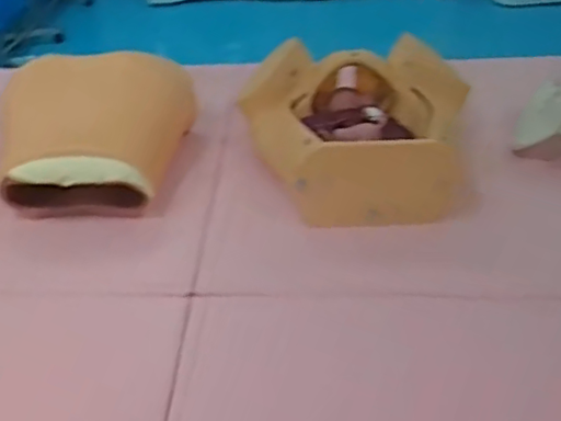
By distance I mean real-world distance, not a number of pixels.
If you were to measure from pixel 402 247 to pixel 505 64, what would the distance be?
2.506 feet

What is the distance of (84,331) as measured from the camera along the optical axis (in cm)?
94.2

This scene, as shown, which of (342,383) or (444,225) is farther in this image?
(444,225)

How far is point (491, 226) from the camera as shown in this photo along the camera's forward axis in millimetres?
1090

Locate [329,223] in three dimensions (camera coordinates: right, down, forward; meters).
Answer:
(0.082, 0.021, 1.131)

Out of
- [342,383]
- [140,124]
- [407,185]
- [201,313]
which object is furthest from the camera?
[140,124]

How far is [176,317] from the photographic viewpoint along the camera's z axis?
96.8cm

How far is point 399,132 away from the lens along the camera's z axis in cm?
117.3

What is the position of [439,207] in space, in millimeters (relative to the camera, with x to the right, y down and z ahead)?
(257, -4, 1084)

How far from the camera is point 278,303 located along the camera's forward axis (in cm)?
98.3

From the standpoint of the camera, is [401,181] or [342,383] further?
[401,181]

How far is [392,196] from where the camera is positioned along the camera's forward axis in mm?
1098

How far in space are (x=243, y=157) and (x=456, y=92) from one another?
1.351 feet

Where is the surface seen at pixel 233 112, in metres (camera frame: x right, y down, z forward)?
(-0.098, -0.205, 1.395)

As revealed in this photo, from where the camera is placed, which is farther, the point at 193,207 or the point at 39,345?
the point at 193,207

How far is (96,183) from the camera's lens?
1.089 metres

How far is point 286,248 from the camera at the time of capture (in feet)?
3.558

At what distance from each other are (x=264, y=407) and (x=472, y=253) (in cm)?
42.4

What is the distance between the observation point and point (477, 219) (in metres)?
1.100

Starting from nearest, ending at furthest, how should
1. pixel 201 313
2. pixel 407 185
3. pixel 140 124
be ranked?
1. pixel 201 313
2. pixel 407 185
3. pixel 140 124

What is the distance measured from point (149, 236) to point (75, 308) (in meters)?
0.181

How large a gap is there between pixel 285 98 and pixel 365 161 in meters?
0.218

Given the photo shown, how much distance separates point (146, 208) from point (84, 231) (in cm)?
10.8
